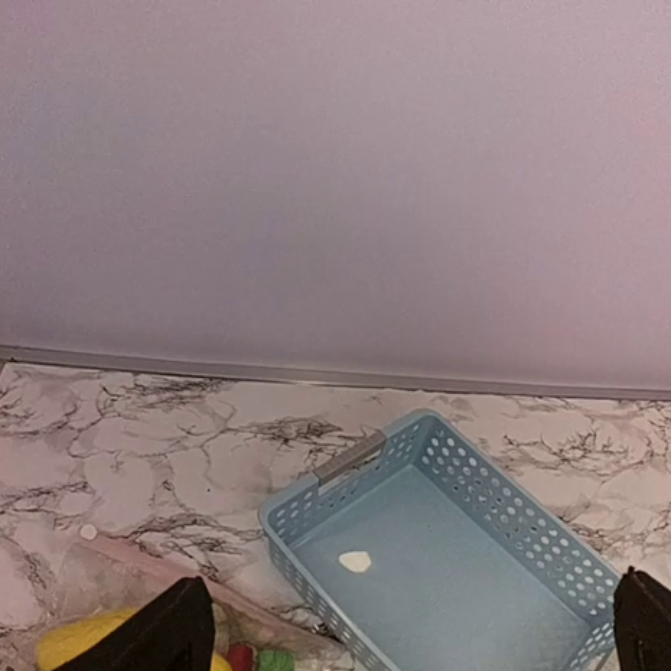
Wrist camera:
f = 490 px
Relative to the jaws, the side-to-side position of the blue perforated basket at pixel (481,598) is 0.068 m to the right.
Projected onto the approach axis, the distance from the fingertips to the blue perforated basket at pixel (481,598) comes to 0.235 m.
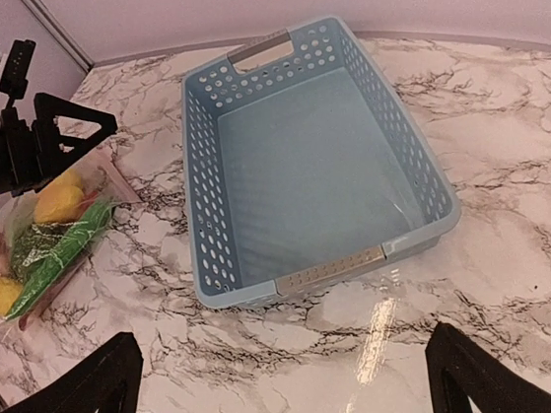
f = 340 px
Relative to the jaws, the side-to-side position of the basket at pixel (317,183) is 0.040 m to the right.
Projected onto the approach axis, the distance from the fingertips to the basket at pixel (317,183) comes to 0.260 m.
